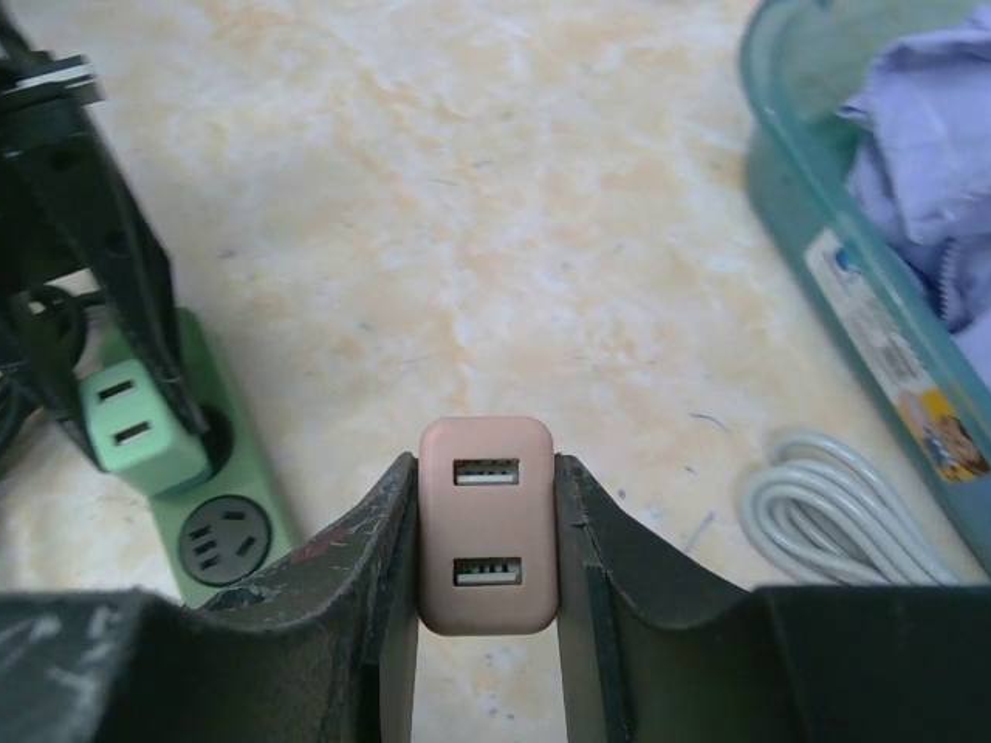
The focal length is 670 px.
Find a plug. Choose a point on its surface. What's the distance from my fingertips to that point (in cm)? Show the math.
Where the fingertips would meet: at (496, 468), depth ≈ 14.9 cm
Plug: at (488, 571), depth ≈ 12.1 cm
Ahead = object depth - fingertip depth = 12.1 - 14.9 = -2.8 cm
Right of the fingertips ≈ -0.1 cm
Down from the fingertips ≈ 1.5 cm
Straight-line distance = √(ahead² + right² + down²) = √((-2.8)² + (-0.1)² + 1.5²) = 3.2 cm
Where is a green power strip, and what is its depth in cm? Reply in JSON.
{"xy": [225, 522], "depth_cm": 26.8}
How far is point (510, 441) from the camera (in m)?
0.12
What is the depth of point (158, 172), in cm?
36.1
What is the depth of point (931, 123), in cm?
32.7
